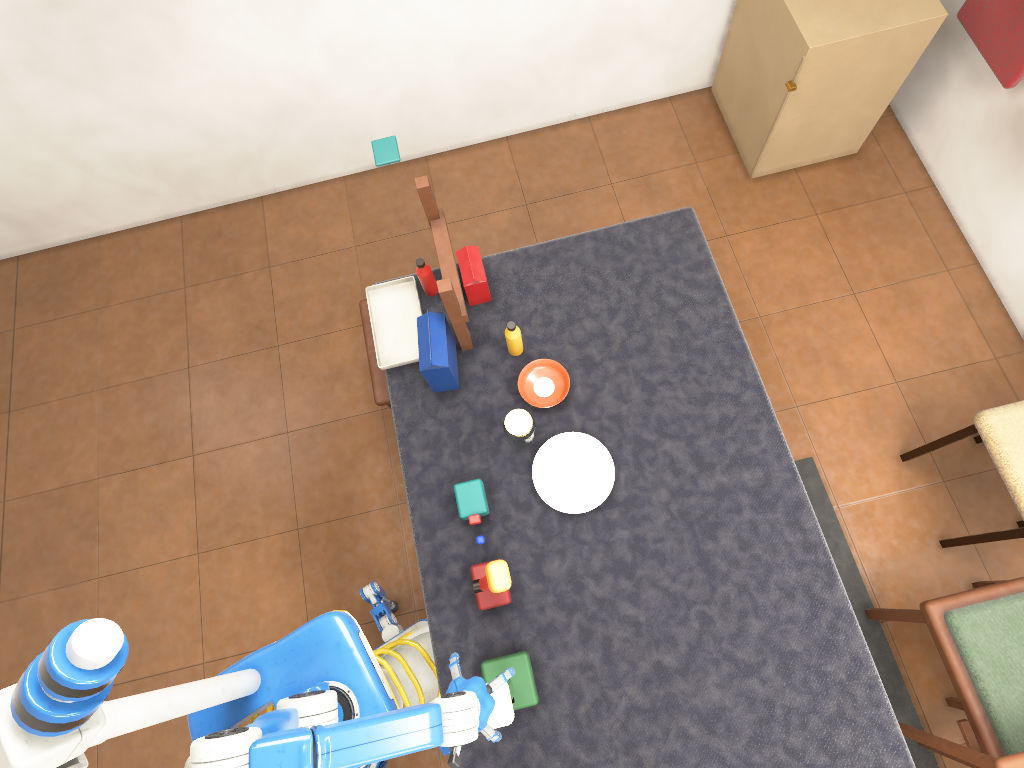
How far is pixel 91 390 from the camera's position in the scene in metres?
2.979

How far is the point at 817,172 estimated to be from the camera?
306.1cm

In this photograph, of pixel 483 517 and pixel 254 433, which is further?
pixel 254 433

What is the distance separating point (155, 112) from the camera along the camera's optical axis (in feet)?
8.752

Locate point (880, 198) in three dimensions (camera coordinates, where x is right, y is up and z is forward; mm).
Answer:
(1799, 906, 2985)

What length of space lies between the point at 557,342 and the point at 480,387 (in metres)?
0.305

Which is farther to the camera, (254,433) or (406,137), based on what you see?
(406,137)

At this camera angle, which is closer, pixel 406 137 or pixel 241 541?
pixel 241 541

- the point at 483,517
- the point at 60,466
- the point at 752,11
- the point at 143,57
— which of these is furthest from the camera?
the point at 60,466

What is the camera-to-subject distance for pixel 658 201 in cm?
307.8

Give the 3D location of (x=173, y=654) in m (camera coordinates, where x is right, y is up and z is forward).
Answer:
(-1.409, -1.126, 2.544)

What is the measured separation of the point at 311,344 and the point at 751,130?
2.367 metres

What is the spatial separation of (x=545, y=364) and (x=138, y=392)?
6.984 feet

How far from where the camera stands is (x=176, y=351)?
9.885 ft

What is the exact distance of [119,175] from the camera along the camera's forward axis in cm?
294.0

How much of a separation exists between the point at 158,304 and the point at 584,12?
248.6 centimetres

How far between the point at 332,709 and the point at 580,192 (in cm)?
262.3

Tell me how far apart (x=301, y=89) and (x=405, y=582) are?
220.9cm

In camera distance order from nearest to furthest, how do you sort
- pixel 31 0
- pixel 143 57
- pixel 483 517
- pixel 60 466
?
pixel 483 517 < pixel 31 0 < pixel 143 57 < pixel 60 466

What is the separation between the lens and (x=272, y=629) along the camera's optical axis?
254.6 cm

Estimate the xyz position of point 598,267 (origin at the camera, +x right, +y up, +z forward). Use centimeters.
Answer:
(30.8, 41.4, 217.3)

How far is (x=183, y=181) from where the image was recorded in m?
3.065

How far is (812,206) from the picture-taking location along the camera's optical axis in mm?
3000
